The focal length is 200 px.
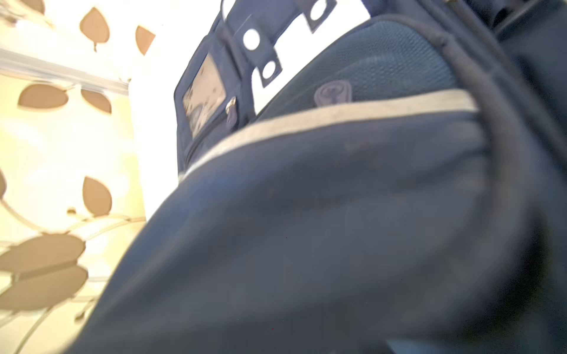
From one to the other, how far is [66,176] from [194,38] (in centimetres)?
46.2

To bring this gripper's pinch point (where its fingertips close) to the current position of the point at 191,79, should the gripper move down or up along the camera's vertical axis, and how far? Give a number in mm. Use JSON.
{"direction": "up", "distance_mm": 191}

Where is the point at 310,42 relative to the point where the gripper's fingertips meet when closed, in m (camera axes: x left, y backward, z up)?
(-0.020, -0.067, 0.150)

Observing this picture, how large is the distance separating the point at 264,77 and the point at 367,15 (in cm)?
10.7

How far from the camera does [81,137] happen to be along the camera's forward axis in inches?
21.15

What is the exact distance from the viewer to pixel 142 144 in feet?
1.793

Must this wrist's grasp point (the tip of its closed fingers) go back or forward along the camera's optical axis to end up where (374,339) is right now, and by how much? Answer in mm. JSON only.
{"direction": "back", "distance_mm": 36}

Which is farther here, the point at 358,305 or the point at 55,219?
the point at 55,219

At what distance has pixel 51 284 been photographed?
43.8 cm

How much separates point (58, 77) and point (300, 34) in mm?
729

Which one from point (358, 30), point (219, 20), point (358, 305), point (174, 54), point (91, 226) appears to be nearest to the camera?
point (358, 305)

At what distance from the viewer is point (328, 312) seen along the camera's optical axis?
57mm

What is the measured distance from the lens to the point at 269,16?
0.197 meters

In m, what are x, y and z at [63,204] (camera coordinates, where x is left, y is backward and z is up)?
(0.543, -0.480, -0.072)

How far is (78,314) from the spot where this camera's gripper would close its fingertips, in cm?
66.0

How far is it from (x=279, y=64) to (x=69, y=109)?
26.54 inches

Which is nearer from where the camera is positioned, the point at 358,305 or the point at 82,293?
the point at 358,305

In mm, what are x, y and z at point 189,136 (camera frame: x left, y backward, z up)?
(154, -311, 53)

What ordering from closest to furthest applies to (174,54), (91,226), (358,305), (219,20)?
1. (358,305)
2. (219,20)
3. (174,54)
4. (91,226)

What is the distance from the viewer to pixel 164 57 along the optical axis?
474mm

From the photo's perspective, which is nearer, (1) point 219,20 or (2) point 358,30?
(2) point 358,30

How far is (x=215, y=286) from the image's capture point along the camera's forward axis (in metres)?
0.062

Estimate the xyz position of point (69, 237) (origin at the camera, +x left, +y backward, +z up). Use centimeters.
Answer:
(52.4, -47.5, -14.6)

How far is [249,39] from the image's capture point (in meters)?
0.219

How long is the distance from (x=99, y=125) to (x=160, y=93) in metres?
0.257

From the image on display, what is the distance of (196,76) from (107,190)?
1.571 feet

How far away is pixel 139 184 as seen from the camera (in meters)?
0.614
